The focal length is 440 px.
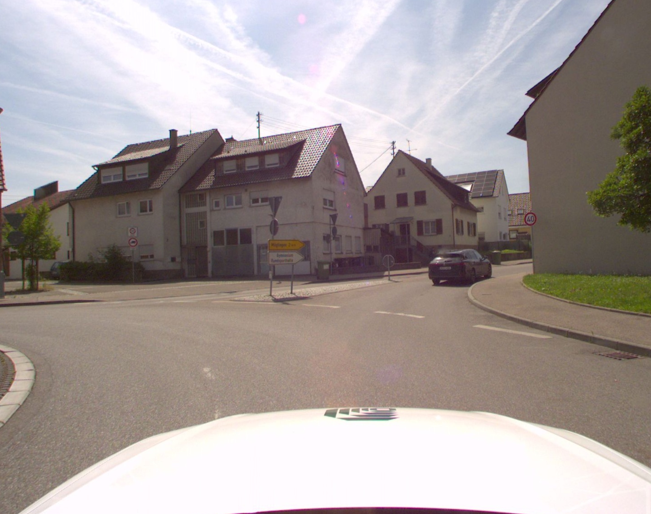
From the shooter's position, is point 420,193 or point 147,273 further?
point 420,193

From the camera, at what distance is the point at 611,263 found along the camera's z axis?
16192 millimetres

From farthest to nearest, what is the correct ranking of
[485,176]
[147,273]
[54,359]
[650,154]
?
[485,176], [147,273], [650,154], [54,359]

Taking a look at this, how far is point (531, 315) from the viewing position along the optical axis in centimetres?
899

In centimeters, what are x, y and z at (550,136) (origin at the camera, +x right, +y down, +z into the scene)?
(958, -505, 1788)

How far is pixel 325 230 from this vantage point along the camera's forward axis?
96.8 feet

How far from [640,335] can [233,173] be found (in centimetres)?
2838

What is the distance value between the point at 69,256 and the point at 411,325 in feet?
110

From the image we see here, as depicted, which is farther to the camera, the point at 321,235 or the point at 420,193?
the point at 420,193

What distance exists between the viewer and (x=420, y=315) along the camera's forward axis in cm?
1041

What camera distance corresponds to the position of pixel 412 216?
39.1m

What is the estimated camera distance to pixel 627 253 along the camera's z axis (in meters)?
15.8

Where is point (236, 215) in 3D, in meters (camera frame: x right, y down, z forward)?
(-5.99, -2.83, 30.63)

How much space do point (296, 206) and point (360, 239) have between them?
28.5ft

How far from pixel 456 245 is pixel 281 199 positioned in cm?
1723

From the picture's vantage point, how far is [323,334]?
8.18 m

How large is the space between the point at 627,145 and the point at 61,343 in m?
13.0

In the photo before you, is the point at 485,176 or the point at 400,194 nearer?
the point at 400,194

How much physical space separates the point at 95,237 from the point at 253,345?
101ft

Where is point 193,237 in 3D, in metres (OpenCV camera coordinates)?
(-9.42, -1.40, 32.41)

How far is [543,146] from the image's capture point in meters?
18.1

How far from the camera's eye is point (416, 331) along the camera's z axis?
824cm

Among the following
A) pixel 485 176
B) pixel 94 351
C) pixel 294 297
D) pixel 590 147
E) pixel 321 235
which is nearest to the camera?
pixel 94 351
